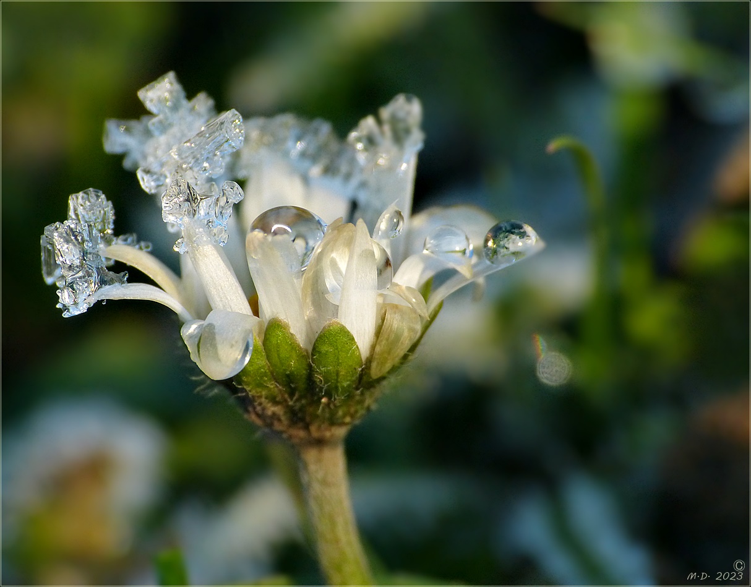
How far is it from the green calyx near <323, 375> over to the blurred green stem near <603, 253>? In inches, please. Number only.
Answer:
1.0
